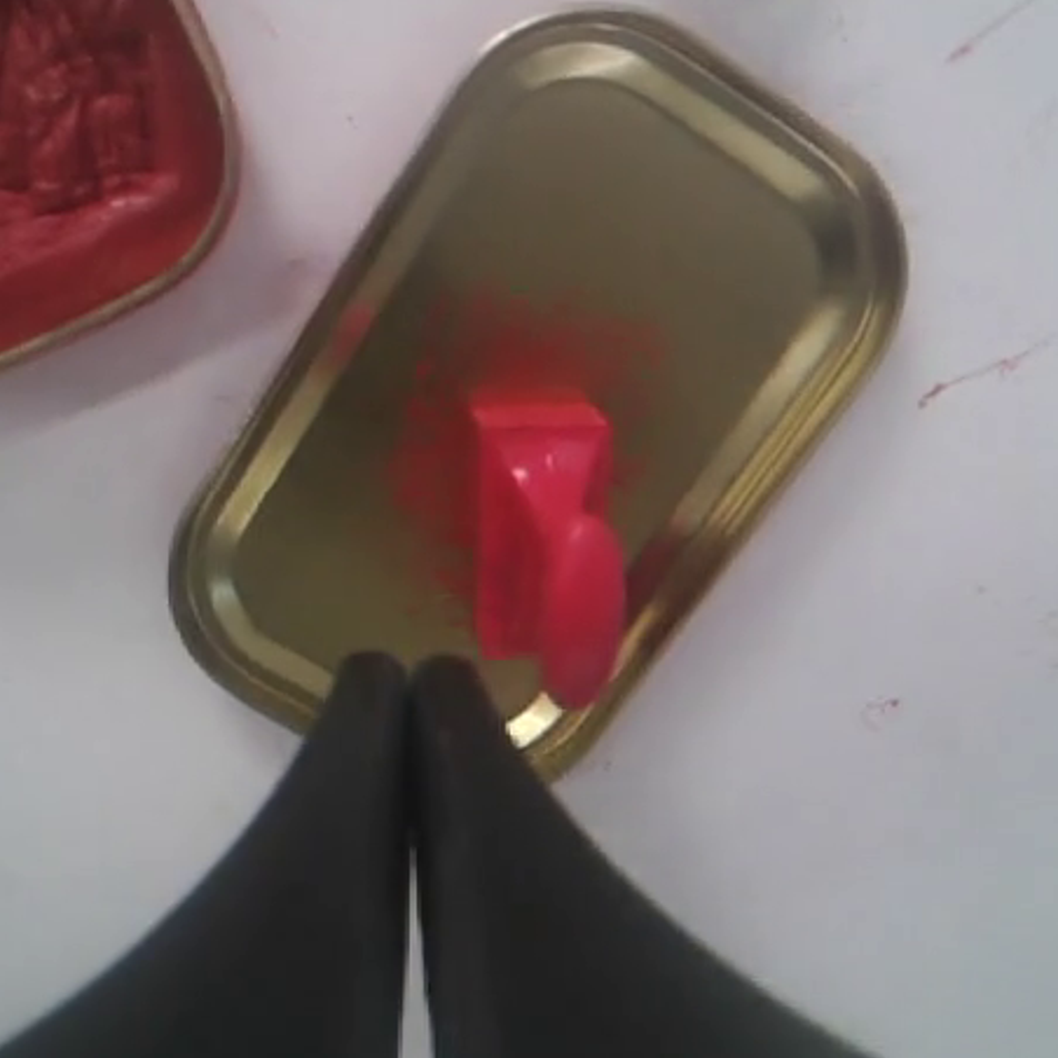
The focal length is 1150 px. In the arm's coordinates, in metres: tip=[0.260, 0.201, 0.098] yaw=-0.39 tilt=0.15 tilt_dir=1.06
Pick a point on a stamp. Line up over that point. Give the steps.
Stamp: pixel (541, 516)
Where the gripper would land: (387, 562)
Offset right in the image ~ 0.020 m
Offset up in the image ~ 0.019 m
Image right, in the arm's axes = (cos(yaw), sin(yaw)) = (cos(-0.39), sin(-0.39)) = (0.925, -0.380)
Image up, in the arm's axes = (-sin(yaw), cos(yaw)) = (0.380, 0.925)
Move = offset right * image right + offset up * image up = 0.020 * (0.925, -0.380) + 0.019 * (0.380, 0.925) = (0.026, 0.010) m
New position = tip + move = (0.260, 0.201) + (0.026, 0.010) = (0.286, 0.211) m
Length of the move = sqrt(0.026**2 + 0.010**2) = 0.028 m
Lined up before the move (within 0.02 m)? 0.028 >= 0.02, so no
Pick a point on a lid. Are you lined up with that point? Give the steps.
Lid: pixel (656, 223)
Where the gripper would land: (387, 562)
Offset right in the image ~ 0.045 m
Offset up in the image ~ 0.062 m
Image right, in the arm's axes = (cos(yaw), sin(yaw)) = (cos(-0.39), sin(-0.39)) = (0.925, -0.380)
Image up, in the arm's axes = (-sin(yaw), cos(yaw)) = (0.380, 0.925)
Move = offset right * image right + offset up * image up = 0.045 * (0.925, -0.380) + 0.062 * (0.380, 0.925) = (0.065, 0.040) m
New position = tip + move = (0.260, 0.201) + (0.065, 0.040) = (0.325, 0.241) m
Length of the move = sqrt(0.065**2 + 0.040**2) = 0.076 m
Lined up (within 0.02 m)? 0.076 >= 0.02, so no
